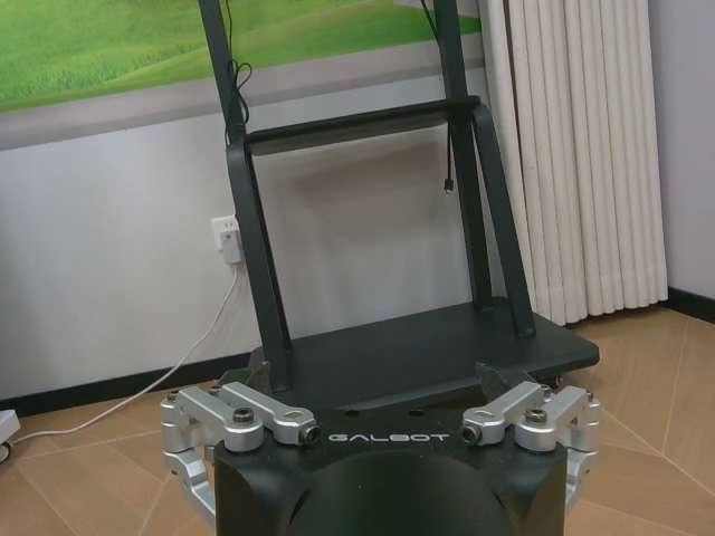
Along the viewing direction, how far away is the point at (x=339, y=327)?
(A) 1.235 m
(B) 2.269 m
(A)
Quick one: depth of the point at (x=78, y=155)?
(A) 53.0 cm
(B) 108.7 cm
(B)
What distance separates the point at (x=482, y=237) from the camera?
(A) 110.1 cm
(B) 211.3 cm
(A)
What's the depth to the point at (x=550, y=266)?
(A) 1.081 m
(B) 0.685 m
(A)
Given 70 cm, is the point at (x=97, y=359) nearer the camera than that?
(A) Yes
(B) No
(B)
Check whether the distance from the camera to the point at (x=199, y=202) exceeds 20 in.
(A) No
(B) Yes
(B)
